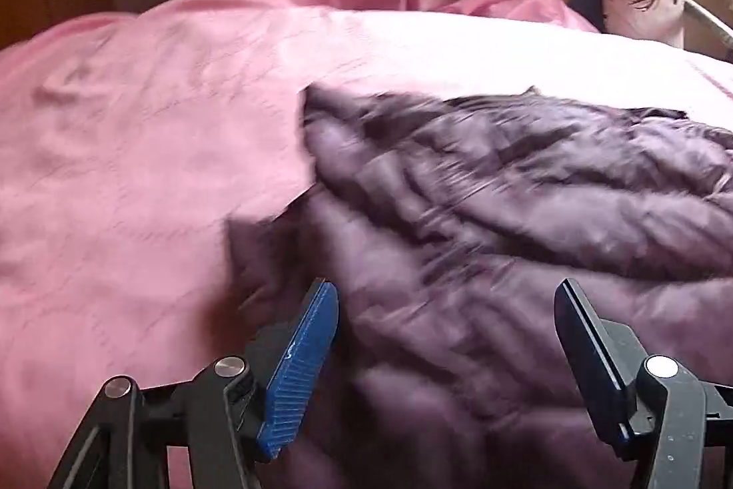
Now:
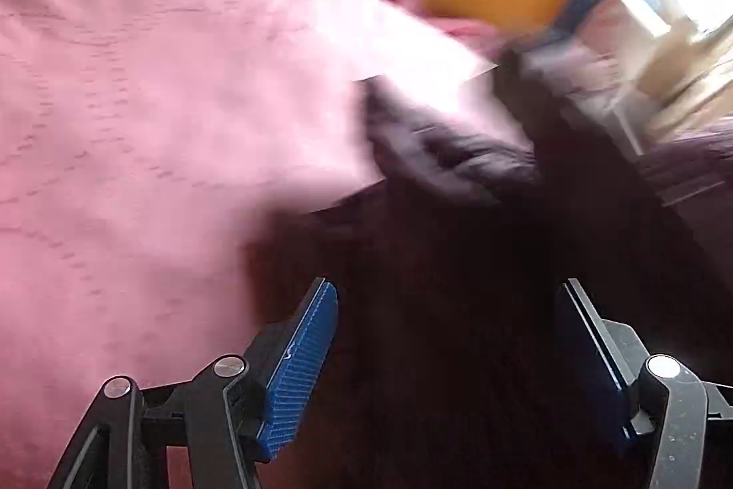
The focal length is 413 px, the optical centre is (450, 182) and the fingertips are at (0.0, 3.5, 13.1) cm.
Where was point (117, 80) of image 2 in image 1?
[119, 183]
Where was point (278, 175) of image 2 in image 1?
[242, 202]
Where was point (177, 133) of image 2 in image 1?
[160, 202]
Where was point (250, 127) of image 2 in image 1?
[219, 174]
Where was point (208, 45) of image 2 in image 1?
[183, 126]
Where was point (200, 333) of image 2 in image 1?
[167, 345]
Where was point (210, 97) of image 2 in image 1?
[186, 165]
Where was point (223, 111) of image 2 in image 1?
[196, 171]
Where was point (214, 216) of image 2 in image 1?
[184, 253]
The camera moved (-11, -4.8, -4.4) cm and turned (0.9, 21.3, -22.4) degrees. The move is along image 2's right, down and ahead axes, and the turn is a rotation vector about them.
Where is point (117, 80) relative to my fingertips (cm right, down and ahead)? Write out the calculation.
Match in image 1: (119, 183)
Lens distortion: too large to triangulate
Depth ≈ 17.5 cm
Right of the camera ≈ -19.3 cm
Down from the camera ≈ -5.9 cm
Offset = (right, down, depth) − fingertips = (-19.3, -5.9, 17.5) − (0.0, 3.5, 13.1) = (-19.3, -9.4, 4.4) cm
Would closing now pinch that exact spot? no
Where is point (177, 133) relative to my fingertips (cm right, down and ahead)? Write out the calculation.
Match in image 1: (160, 202)
Lens distortion: too large to triangulate
Depth ≈ 18.8 cm
Right of the camera ≈ -14.9 cm
Down from the camera ≈ -2.7 cm
Offset = (right, down, depth) − fingertips = (-14.9, -2.7, 18.8) − (0.0, 3.5, 13.1) = (-14.9, -6.2, 5.7) cm
Would closing now pinch that exact spot? no
